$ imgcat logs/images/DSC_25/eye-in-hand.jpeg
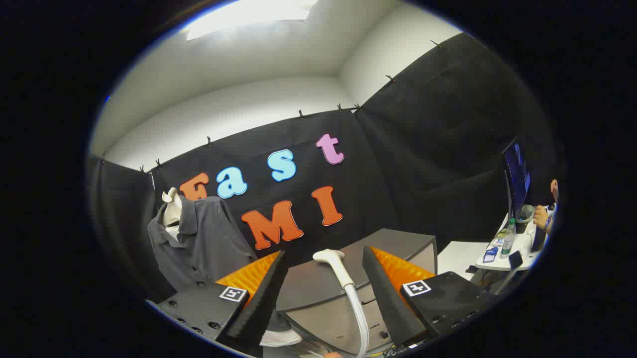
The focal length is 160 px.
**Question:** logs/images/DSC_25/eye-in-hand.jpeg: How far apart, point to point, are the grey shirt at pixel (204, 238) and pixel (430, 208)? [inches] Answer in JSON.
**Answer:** {"answer_in": 51.1}

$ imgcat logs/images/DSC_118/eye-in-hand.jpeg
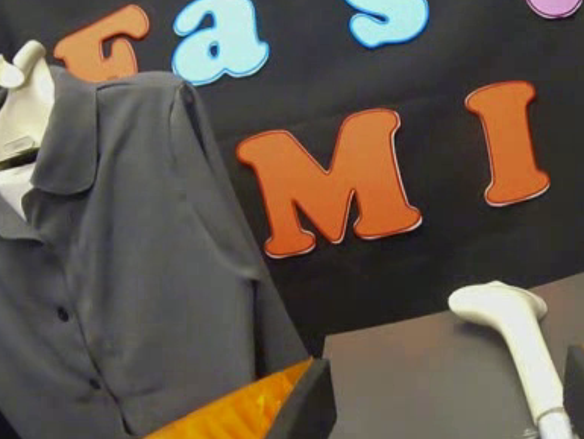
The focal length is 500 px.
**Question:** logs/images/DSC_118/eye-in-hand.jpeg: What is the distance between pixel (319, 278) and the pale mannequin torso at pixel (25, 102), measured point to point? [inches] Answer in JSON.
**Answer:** {"answer_in": 32.3}

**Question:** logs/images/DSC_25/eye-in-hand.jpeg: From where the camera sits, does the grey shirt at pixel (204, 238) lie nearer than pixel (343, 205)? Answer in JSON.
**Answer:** {"answer": true}

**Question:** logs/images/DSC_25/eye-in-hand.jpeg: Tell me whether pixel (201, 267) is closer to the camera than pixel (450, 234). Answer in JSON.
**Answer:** {"answer": true}

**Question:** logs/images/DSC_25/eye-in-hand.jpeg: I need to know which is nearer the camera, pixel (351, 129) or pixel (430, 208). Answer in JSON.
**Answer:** {"answer": "pixel (430, 208)"}

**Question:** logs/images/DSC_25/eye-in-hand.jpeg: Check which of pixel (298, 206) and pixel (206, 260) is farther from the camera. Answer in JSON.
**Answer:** {"answer": "pixel (298, 206)"}

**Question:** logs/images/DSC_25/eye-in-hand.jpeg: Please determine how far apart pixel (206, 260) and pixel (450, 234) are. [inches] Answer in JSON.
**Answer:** {"answer_in": 53.4}

